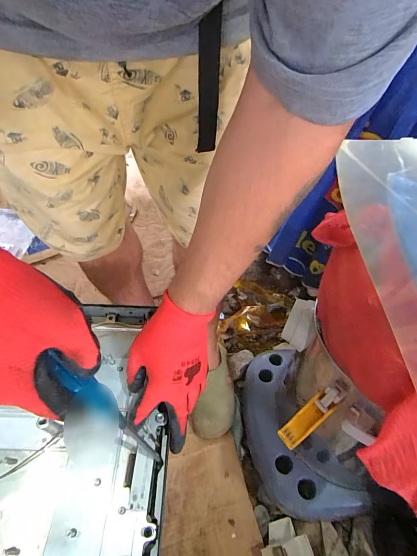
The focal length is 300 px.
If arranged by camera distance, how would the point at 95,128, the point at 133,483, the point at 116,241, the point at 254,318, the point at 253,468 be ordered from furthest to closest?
the point at 254,318, the point at 253,468, the point at 116,241, the point at 95,128, the point at 133,483

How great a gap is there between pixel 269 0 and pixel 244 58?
0.688 feet

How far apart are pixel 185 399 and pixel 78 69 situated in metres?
0.39

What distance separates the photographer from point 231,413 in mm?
719

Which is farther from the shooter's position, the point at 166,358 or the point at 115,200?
the point at 115,200

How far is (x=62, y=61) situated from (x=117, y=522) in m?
0.50

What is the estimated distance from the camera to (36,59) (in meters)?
0.32

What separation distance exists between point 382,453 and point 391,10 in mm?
366

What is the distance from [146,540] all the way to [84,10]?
1.486 ft

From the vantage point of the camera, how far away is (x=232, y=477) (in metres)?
0.67

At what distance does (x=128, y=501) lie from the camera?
35.1 centimetres

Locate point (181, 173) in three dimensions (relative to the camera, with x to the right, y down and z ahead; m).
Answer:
(-0.037, -0.147, 0.426)

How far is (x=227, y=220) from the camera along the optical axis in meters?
0.27

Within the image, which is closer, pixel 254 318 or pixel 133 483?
pixel 133 483

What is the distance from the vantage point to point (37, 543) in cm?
32.5

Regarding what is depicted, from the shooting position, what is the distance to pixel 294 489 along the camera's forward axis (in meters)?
0.59

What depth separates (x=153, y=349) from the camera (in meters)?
0.36

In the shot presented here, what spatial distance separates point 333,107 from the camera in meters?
0.19

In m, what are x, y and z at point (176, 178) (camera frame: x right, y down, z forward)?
(-0.046, -0.143, 0.437)

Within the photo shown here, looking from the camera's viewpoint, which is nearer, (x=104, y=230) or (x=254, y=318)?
(x=104, y=230)

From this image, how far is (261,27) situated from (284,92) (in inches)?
1.50

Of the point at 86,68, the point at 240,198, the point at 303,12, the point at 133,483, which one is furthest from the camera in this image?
the point at 133,483

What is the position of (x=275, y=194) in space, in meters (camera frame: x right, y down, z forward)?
(0.053, -0.066, 0.241)
